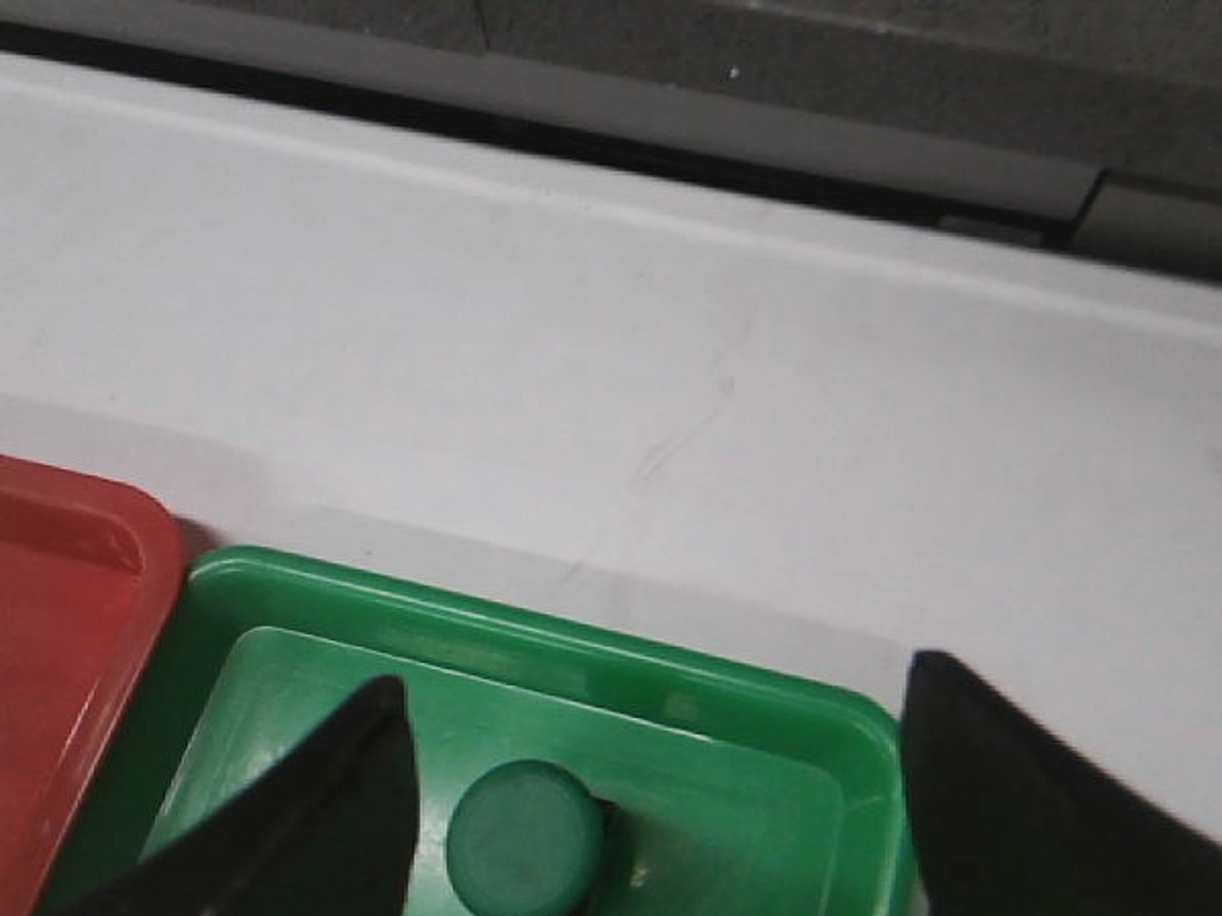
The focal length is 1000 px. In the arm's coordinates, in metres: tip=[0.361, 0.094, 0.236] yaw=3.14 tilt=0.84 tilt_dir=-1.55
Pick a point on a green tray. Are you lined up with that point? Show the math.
Green tray: at (755, 784)
Where the gripper would land if it went straight down: (692, 899)
Error right in the image ≈ 0.022 m
Error up in the image ≈ 0.032 m
Image right, in the arm's axes = (cos(yaw), sin(yaw)) = (cos(3.14), sin(3.14)) = (-1.000, 0.002)
Image up, in the arm's axes = (-sin(yaw), cos(yaw)) = (-0.002, -1.000)
Move = error right · image right + error up · image up = 0.022 · (-1.000, 0.002) + 0.032 · (-0.002, -1.000) = (-0.022, -0.032) m
Goal = tip + move = (0.361, 0.094) + (-0.022, -0.032) = (0.339, 0.062) m
Distance to move = √((-0.022)² + (-0.032)²) = 0.039 m
Lined up (within 0.02 m)? 0.039 ≥ 0.02, so no
